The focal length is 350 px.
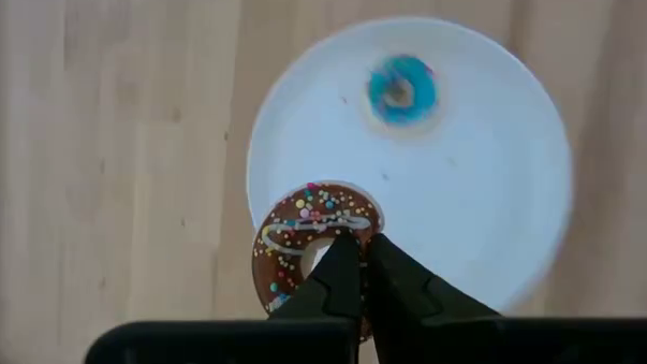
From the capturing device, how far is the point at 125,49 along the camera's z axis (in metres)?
0.295

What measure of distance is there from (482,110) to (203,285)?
0.250 m

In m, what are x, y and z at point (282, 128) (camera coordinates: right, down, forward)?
(-0.028, -0.037, 0.242)

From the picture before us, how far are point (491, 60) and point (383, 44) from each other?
64mm

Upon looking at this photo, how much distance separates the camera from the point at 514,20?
201 mm

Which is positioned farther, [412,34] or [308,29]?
[308,29]

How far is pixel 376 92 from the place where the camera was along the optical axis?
22.3 cm

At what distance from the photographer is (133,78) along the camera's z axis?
11.60 inches

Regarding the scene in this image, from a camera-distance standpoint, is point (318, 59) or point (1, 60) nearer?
point (318, 59)

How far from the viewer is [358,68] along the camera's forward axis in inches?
8.81

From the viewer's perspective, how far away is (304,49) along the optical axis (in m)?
0.243

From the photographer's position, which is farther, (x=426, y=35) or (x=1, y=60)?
(x=1, y=60)

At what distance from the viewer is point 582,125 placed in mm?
195

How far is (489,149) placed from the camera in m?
0.207

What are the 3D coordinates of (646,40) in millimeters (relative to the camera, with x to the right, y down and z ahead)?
(171, -75, 183)

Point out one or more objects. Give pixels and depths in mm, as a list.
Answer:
- mini blue donut (400,89): 218 mm
- mini brown sprinkled donut (304,227): 107 mm

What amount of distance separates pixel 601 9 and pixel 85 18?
1.266ft

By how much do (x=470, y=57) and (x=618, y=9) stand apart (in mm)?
78
